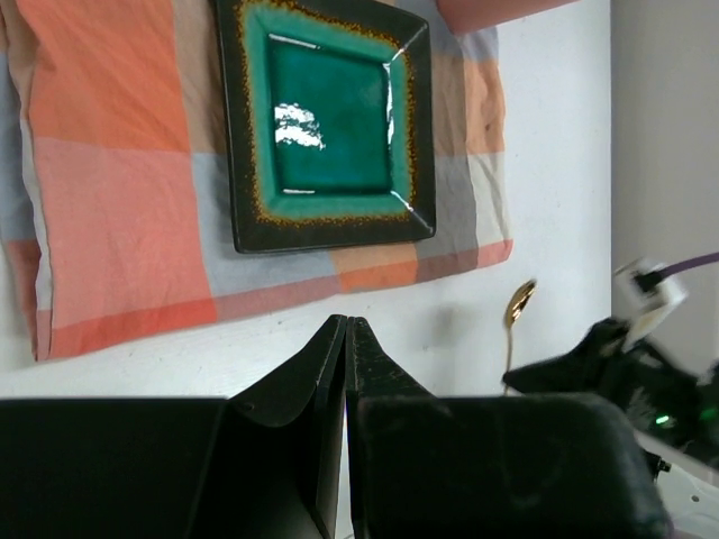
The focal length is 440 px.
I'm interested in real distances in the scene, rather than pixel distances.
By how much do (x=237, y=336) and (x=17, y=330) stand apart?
13.5 cm

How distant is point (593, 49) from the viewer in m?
0.674

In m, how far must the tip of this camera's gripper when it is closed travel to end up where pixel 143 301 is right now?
0.190

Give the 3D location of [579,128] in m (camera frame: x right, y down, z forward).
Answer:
(0.325, -0.221, 0.655)

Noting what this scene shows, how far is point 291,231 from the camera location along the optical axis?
34.1 cm

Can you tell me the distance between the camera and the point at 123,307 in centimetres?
27.5

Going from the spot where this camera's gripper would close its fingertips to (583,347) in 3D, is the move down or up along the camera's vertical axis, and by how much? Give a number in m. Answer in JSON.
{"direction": "down", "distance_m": 0.045}

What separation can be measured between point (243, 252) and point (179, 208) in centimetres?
5.1

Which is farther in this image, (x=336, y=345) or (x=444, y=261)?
(x=444, y=261)

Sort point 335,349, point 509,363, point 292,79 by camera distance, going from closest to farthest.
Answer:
1. point 335,349
2. point 292,79
3. point 509,363

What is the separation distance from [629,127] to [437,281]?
0.544m

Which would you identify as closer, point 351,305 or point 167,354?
point 167,354

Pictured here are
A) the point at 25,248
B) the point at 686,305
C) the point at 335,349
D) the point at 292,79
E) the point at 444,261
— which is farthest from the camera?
the point at 686,305

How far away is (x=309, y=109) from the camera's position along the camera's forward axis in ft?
1.158

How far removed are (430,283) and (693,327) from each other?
543 mm

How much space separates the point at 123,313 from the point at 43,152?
0.333ft

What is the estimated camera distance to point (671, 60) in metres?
0.701

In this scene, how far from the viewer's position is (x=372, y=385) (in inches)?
3.35

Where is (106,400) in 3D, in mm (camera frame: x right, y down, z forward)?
(-20, 10, 34)

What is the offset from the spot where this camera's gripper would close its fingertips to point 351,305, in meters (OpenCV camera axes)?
(-0.005, 0.011, 0.254)

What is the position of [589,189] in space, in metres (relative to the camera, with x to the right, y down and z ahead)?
(0.357, -0.136, 0.687)

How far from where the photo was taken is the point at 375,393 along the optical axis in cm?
8.1

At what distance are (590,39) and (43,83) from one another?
725 mm

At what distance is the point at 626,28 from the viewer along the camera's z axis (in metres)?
0.743

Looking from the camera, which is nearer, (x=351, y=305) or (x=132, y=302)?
(x=132, y=302)

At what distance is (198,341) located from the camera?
317mm

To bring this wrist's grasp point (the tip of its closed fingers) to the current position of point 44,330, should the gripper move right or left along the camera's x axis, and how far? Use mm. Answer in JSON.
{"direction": "left", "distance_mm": 167}
